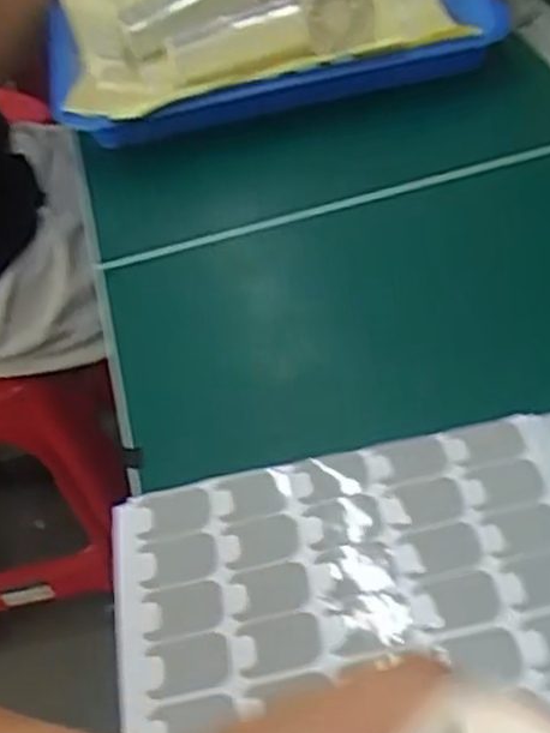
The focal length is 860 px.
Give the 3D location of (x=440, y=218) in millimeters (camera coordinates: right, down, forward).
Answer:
(113, -98, 593)

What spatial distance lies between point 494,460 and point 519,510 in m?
0.029

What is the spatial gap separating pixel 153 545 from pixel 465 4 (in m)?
0.545

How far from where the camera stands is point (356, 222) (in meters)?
0.574

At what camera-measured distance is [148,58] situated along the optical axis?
728 millimetres

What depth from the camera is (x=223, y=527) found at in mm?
386

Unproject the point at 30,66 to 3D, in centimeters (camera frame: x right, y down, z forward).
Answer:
(-20.7, -25.4, 81.8)

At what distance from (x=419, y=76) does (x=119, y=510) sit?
0.409 metres

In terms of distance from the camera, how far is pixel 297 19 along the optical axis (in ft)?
2.203

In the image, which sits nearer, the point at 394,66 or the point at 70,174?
the point at 394,66

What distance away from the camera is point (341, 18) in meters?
0.663

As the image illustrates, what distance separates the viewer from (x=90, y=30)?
78.1cm

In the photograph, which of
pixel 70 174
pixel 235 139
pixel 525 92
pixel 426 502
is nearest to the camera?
pixel 426 502

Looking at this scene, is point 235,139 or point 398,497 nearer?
point 398,497

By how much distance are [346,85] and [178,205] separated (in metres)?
0.166

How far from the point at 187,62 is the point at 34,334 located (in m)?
0.359

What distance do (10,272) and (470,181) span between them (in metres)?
0.499

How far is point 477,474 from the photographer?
38.1 cm

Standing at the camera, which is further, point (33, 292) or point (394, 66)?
point (33, 292)

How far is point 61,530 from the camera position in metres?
1.440

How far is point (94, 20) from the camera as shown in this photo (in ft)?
2.504

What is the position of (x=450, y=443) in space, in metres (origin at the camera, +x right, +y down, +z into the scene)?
(0.082, 0.036, 0.394)

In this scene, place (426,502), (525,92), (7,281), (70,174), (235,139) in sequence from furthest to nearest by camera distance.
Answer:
(70,174) > (7,281) > (235,139) > (525,92) > (426,502)
